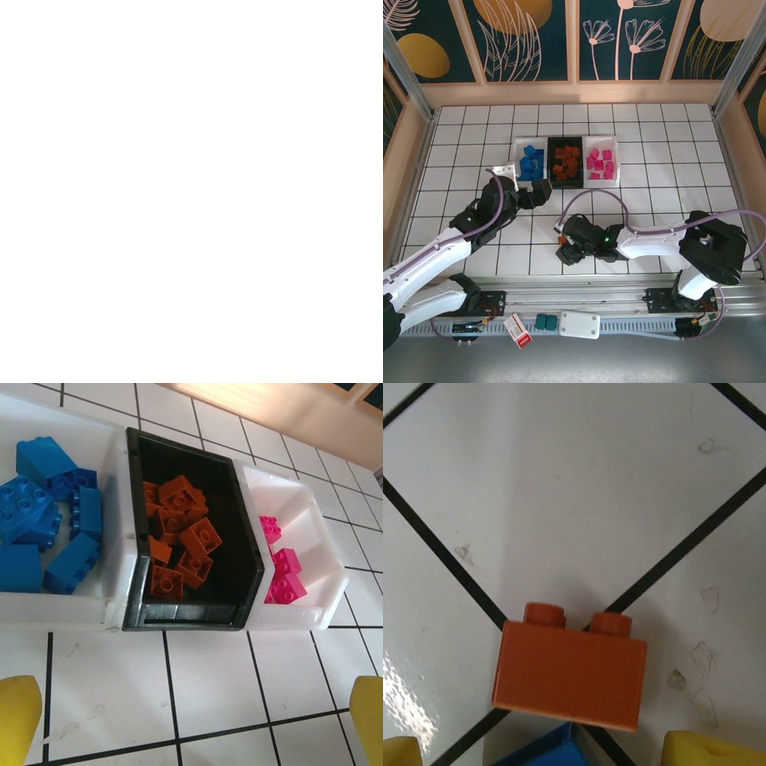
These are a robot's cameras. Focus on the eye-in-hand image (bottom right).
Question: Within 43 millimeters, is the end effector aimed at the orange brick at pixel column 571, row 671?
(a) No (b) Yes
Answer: b

